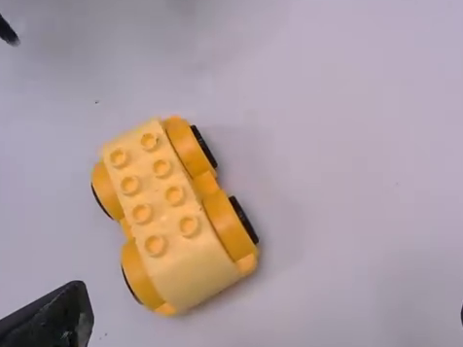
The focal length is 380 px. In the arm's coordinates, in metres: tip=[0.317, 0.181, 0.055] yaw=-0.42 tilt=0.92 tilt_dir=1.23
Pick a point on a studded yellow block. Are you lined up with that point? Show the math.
Studded yellow block: pixel (191, 246)
Spot straight below the gripper: (299, 324)
Error right in the picture ≈ -0.044 m
Error up in the picture ≈ 0.029 m
Picture right, in the arm's axes = (cos(yaw), sin(yaw)) = (cos(-0.42), sin(-0.42)) = (0.913, -0.408)
Picture up, in the arm's axes = (-sin(yaw), cos(yaw)) = (0.408, 0.913)
Move = error right × picture right + error up × picture up = -0.044 × (0.913, -0.408) + 0.029 × (0.408, 0.913) = (-0.028, 0.044) m
New position = tip + move = (0.317, 0.181) + (-0.028, 0.044) = (0.289, 0.225) m
Length of the move = √((-0.028)² + 0.044²) = 0.052 m
Lined up (within 0.02 m)? 0.052 ≥ 0.02, so no
